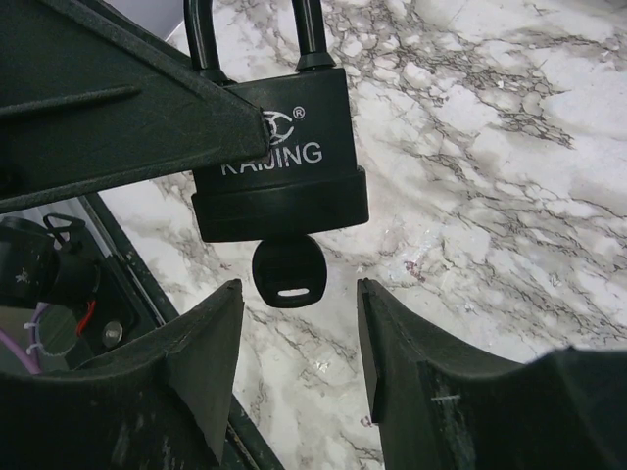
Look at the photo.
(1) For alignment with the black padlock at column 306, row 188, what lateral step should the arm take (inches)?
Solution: Right by 0.1 in.
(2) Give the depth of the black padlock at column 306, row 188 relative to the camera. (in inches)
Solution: Around 4.5 in.
